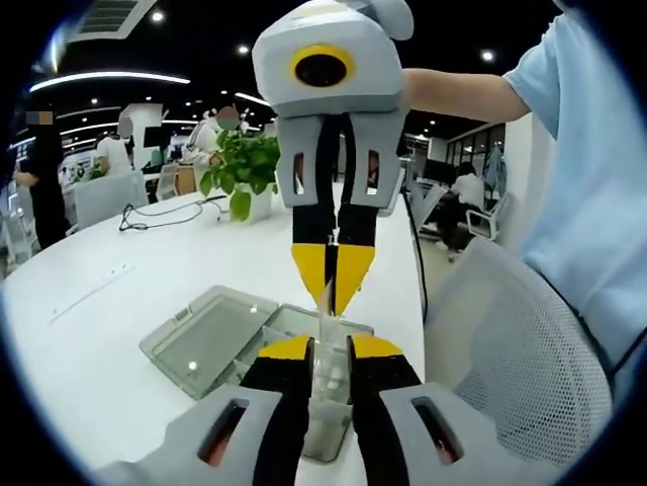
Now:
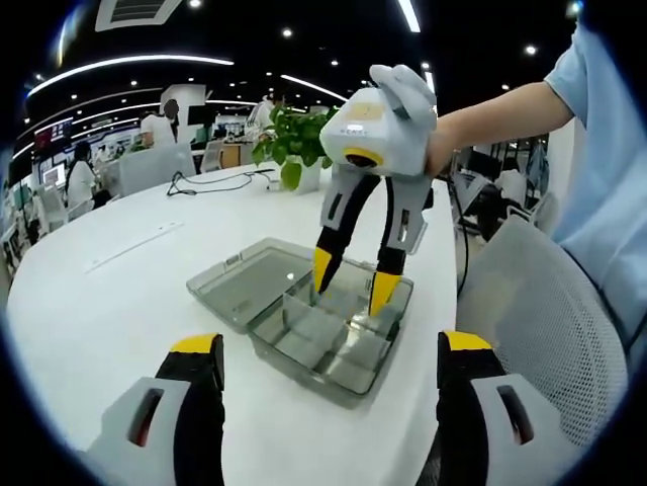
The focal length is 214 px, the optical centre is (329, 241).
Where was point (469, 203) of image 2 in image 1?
[428, 213]
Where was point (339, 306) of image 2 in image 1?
hidden
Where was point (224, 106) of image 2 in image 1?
[180, 126]
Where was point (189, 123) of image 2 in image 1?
[145, 145]
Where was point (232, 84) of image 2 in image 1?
[188, 103]
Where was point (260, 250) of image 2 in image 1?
[209, 300]
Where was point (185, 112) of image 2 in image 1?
[141, 134]
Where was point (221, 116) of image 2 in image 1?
[177, 137]
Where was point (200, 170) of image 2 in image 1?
[156, 196]
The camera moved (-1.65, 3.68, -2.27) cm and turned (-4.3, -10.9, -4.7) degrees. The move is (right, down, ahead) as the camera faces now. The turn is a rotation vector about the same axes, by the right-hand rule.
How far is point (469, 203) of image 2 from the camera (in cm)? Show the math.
Match in image 1: (428, 213)
Lens distortion: too large to triangulate
Estimated depth ≈ 107.7 cm
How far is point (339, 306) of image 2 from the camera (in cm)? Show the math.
Match in image 1: hidden, so can't triangulate
Estimated depth ≈ 26.1 cm
